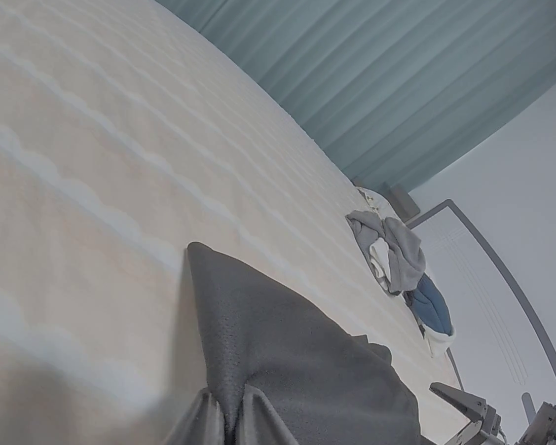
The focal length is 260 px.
The direct distance between the surface at (320,229) and the surface at (226,131) works out to 208 millimetres.
From the camera's viewpoint, the closer of the surface at (320,229) and the surface at (386,232) is the surface at (320,229).
Given the surface at (388,97) and the surface at (226,131), the farther one from the lens is the surface at (388,97).
distance from the surface at (51,424) to the surface at (388,97) is roughly 1825 millimetres
Relative to the camera, the surface at (386,253) sits at a depth of 576 millimetres.
From the viewpoint of this photo, the surface at (434,370) is 620 millimetres away.
The surface at (386,253) and the surface at (434,370) are 401 millimetres apart.
